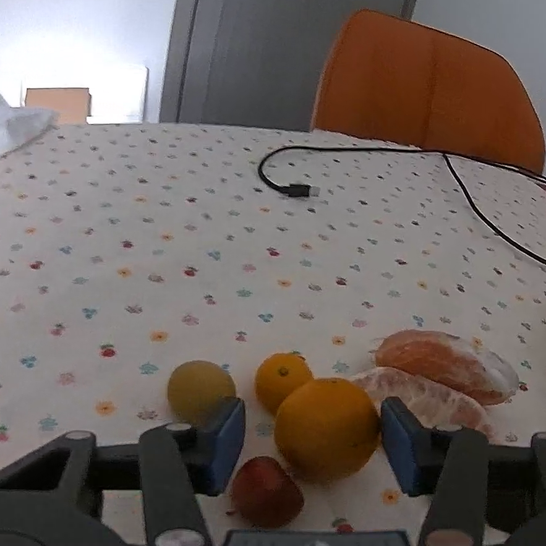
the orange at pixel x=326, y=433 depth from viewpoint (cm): 13.6
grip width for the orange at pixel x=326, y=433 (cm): 3.3
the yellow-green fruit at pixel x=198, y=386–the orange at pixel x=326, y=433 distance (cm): 5.3
